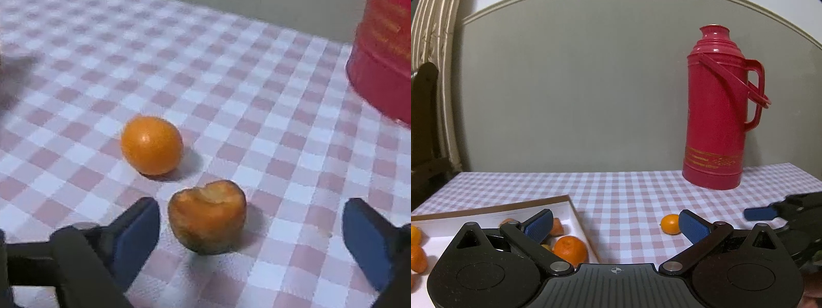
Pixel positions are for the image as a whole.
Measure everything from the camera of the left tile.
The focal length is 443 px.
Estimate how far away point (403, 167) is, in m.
0.267
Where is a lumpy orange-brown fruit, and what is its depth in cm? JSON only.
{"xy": [208, 217], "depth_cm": 18.3}
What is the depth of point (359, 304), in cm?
17.6
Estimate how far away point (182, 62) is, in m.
0.341
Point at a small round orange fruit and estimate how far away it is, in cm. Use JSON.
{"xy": [152, 145], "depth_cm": 21.8}
